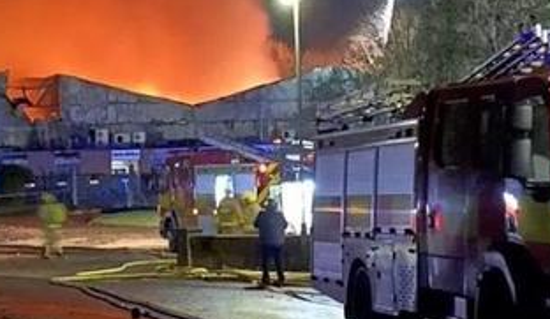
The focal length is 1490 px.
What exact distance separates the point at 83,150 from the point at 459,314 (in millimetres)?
61791

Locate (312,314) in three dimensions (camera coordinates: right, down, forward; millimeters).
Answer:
(544, 2241, 21668)

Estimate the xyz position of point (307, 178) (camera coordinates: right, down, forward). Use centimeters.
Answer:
(76, 45, 3482)

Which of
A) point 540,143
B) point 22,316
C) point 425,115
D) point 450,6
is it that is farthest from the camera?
point 450,6

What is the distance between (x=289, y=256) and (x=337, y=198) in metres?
15.2

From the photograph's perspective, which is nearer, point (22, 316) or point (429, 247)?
point (429, 247)

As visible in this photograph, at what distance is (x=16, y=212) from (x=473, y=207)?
55301 millimetres

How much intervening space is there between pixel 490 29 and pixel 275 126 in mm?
34059

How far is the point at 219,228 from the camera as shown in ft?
134

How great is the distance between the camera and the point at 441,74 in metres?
35.5

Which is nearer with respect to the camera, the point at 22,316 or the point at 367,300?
the point at 367,300

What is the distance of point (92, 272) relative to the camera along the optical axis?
1334 inches

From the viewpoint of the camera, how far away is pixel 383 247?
1625 centimetres

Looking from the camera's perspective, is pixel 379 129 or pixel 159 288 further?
pixel 159 288

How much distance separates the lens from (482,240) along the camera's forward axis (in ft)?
44.4

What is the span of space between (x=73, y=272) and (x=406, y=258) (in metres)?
20.0

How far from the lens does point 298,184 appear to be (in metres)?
36.5

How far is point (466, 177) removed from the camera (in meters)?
14.1

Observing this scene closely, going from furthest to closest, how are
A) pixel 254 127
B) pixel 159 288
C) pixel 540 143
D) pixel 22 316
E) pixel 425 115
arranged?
1. pixel 254 127
2. pixel 159 288
3. pixel 22 316
4. pixel 425 115
5. pixel 540 143

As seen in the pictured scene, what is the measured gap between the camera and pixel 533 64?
1519 centimetres

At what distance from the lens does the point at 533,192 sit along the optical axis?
12570 millimetres

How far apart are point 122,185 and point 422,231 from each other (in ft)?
196

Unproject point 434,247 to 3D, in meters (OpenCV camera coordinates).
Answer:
(1.57, 0.87, 14.84)
